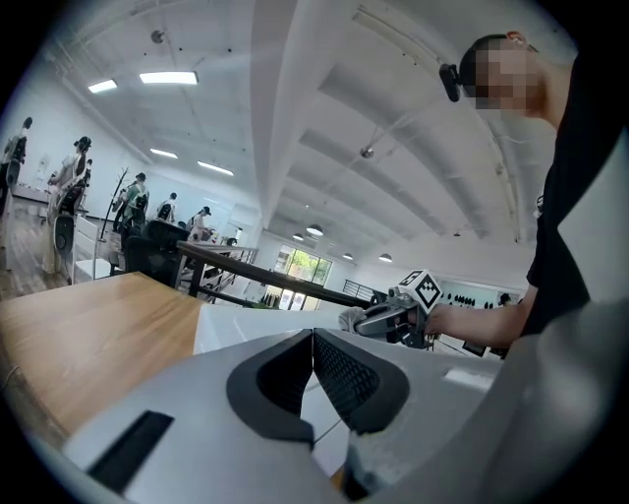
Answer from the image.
Tell me the distance from the viewpoint to pixel x=358, y=269. Report lengths in feet. Tell me briefly. Answer: 19.8 feet from the camera.
Tell me the distance from the viewpoint to pixel x=365, y=248. Report lengths in feet. Tell me briefly. Answer: 20.4 feet from the camera.
Tell me the distance from the viewpoint to pixel x=227, y=201. Report lengths in feet. Tell me briefly. Answer: 15.1 feet from the camera.
Tell me the distance from the viewpoint to pixel x=301, y=179. Report lengths in feet. Tell me briefly. Answer: 14.0 feet from the camera.
Tell me the distance from the viewpoint to pixel x=313, y=269. Report lengths in feet. Tell me briefly. Answer: 19.6 feet from the camera.
Tell me the distance from the viewpoint to pixel x=217, y=220. Report lengths in feet. Tell me briefly. Answer: 15.2 feet from the camera.
How much distance separates the camera from pixel x=387, y=190, in feet? Tell me briefly. Answer: Around 11.4 feet.
